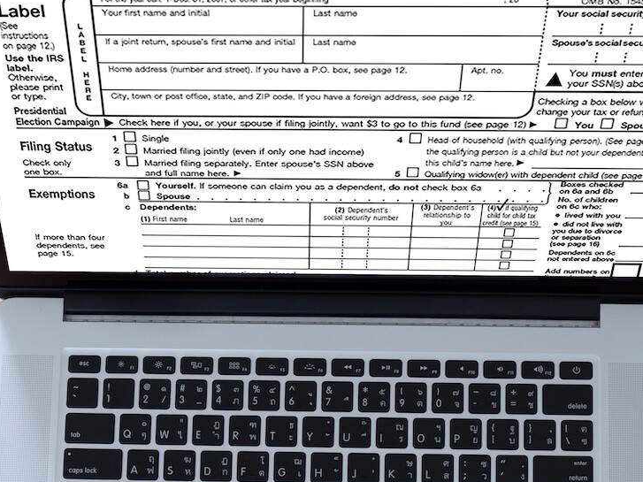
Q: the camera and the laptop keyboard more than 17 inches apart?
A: Yes.
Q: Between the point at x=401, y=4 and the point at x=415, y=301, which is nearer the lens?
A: The point at x=401, y=4.
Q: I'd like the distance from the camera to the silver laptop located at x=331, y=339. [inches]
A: 26.4 inches.
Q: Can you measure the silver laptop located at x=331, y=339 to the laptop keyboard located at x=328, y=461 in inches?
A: 2.5 inches.
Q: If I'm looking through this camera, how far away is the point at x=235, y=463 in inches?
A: 26.0 inches.
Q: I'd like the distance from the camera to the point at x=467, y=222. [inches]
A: 24.9 inches.
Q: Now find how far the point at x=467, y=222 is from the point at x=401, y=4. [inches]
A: 4.8 inches.
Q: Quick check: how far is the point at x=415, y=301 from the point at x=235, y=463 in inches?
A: 4.9 inches.
